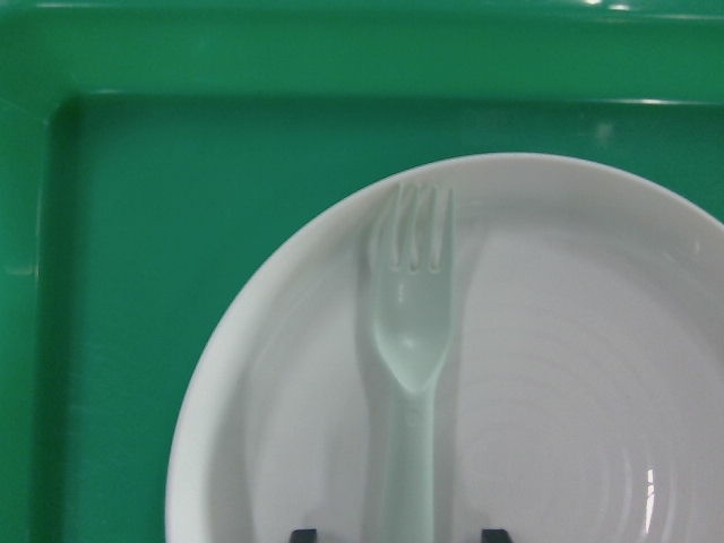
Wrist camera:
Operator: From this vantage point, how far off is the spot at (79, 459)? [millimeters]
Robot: Approx. 153 mm
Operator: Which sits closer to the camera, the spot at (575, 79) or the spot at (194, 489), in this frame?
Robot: The spot at (194, 489)
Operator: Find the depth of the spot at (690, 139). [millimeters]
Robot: Approx. 168 mm
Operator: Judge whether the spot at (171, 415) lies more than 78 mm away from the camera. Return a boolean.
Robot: True
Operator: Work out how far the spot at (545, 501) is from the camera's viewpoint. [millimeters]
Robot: Approx. 150 mm
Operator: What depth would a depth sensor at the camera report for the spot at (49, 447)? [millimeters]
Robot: Approx. 152 mm
